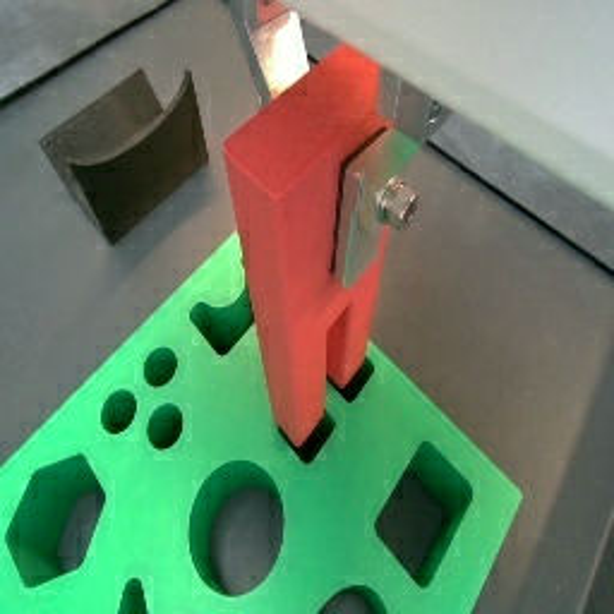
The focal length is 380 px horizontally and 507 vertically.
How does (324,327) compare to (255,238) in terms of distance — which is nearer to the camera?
(255,238)

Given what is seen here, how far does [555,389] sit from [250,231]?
27.3 cm

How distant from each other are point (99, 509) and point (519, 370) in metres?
0.31

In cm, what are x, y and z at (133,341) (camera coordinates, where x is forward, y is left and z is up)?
(24.9, 11.1, -1.6)

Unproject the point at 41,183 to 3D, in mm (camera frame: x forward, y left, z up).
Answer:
(382, 265, 97)

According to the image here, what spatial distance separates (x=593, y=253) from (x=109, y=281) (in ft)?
1.40

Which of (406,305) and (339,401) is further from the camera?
(406,305)

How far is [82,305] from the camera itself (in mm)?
321

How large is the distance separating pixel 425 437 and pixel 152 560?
16.0 centimetres

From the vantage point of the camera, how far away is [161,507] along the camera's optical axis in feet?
0.68

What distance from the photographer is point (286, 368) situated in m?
0.16

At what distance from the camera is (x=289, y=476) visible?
21.3 centimetres

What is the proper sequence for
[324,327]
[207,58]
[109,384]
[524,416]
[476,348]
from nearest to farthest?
[324,327] → [109,384] → [524,416] → [476,348] → [207,58]

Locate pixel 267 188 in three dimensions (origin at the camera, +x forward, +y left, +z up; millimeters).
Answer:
(102, 9, 25)

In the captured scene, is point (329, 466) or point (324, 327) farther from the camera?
point (329, 466)

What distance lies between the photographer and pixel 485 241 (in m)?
0.34

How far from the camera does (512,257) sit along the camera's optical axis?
1.092ft

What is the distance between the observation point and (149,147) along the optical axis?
33.1 centimetres

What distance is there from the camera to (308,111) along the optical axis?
0.11 metres

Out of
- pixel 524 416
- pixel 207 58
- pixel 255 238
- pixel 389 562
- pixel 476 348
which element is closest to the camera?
pixel 255 238

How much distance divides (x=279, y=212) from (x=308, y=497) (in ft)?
0.47

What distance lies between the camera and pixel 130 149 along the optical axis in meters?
0.32

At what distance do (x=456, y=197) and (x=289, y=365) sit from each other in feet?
0.90
